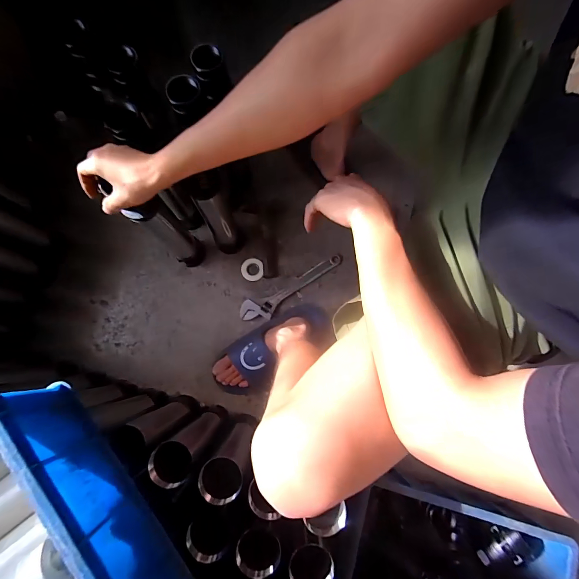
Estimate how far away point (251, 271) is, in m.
0.810
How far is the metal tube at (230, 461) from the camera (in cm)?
58.5
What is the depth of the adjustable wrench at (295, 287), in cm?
79.0
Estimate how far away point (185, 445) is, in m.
0.564
